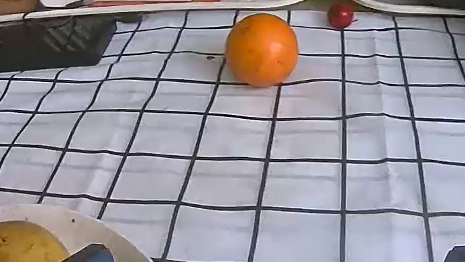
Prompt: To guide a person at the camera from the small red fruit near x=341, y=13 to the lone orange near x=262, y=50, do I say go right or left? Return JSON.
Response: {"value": "left"}

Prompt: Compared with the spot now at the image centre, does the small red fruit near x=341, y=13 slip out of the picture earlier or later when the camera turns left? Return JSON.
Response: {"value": "earlier"}

